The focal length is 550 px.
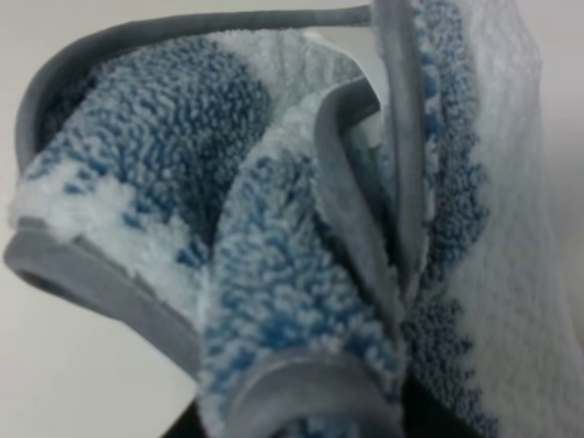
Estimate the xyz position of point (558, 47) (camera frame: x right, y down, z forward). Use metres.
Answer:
(0.106, -0.066, 0.222)

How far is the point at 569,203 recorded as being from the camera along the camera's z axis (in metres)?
0.223

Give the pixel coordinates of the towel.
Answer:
[275, 237]

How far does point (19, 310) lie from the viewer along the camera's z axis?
0.188 meters

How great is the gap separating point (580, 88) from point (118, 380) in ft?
0.683

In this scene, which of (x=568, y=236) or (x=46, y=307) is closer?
(x=46, y=307)

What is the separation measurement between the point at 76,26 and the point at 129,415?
5.30 inches

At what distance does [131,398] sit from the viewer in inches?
7.69

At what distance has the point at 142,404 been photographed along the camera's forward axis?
0.196 m

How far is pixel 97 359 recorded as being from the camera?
19.3cm

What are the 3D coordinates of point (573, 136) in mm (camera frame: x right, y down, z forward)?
(112, -32, 223)

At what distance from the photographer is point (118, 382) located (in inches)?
7.65

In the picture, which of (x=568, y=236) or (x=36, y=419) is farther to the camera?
(x=568, y=236)

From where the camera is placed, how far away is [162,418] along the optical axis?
0.197 metres

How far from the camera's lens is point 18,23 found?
0.186 m

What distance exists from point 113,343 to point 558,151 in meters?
0.184
